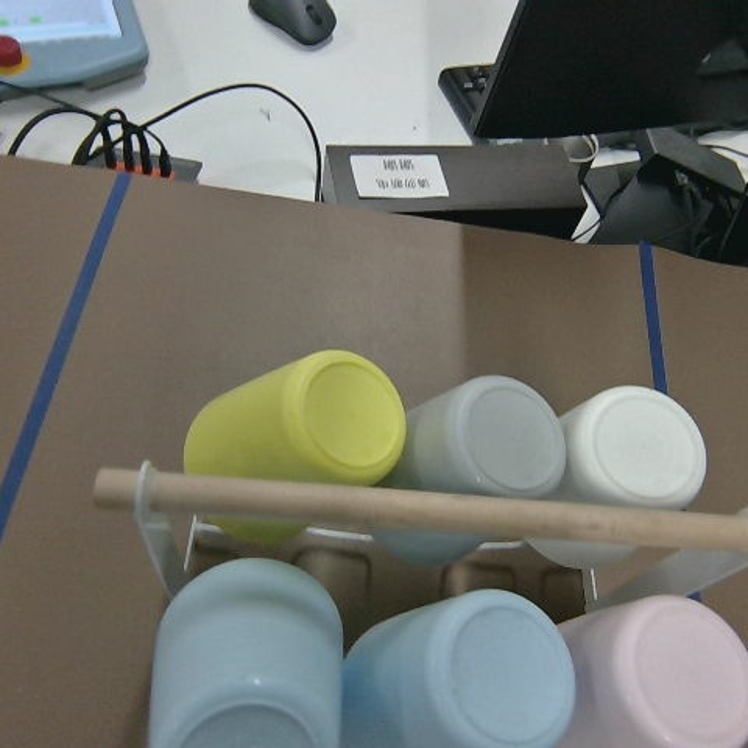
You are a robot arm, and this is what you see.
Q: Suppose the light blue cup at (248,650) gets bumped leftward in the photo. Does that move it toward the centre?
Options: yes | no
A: no
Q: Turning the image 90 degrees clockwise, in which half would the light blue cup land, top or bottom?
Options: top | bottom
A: top
